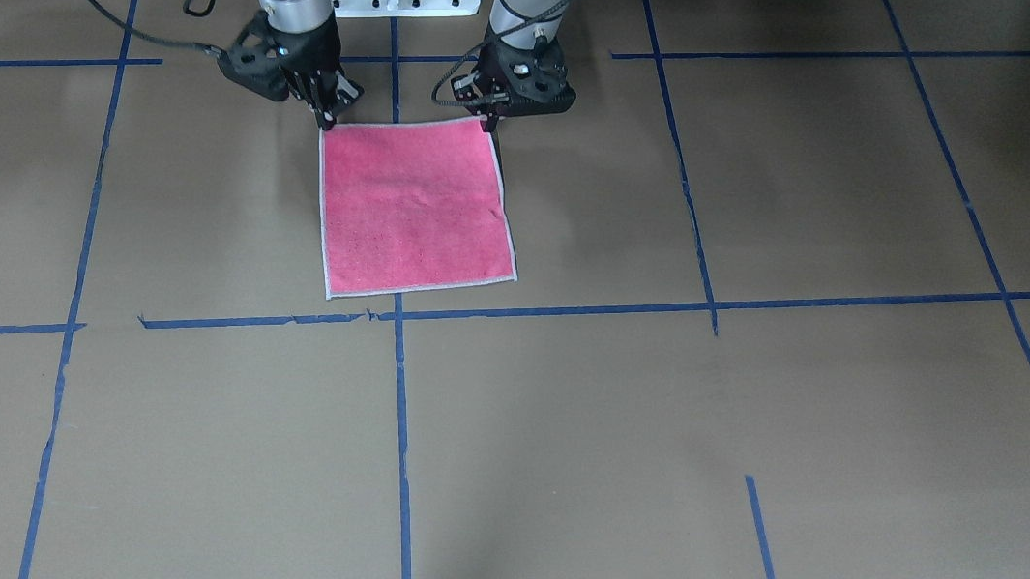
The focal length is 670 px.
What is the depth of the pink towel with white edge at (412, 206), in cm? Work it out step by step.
Edge pixels: (321, 212), (503, 199)
Physical size ≈ 24.5 cm
Apparent size = √((503 − 321)² + (212 − 199)²) = 182 px
Depth = focal length × physical size ÷ apparent size = 670 × 24.5 ÷ 182 = 90.2 cm
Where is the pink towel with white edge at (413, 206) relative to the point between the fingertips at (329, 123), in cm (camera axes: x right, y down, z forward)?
10.8, 10.7, 2.5
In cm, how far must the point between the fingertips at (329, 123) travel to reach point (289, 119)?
10.1
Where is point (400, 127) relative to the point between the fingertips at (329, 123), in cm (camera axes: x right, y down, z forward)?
8.8, -0.8, 7.9
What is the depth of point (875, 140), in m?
0.973
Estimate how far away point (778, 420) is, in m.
0.802
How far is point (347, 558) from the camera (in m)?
0.723
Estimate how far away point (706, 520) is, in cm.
74.5
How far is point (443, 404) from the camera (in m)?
0.788
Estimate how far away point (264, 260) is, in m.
0.852
